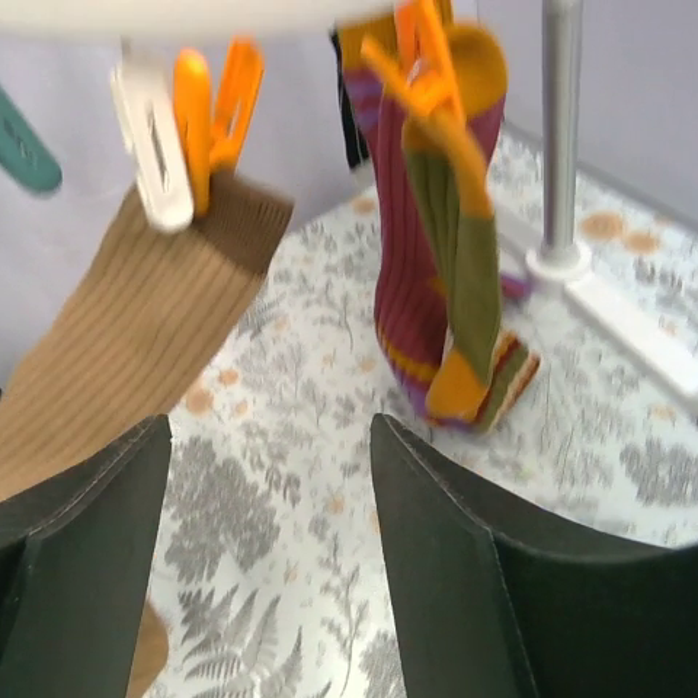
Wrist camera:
Input: If the gripper pulled the tan sock at (x=121, y=342) sideways toward itself, which way would the tan sock at (x=121, y=342) slide, right or left, from the camera's view?
Output: Right
Input: If the image is read out row by row starting from the top, is the orange clip reached before the tan sock at (x=121, y=342)?
Output: Yes
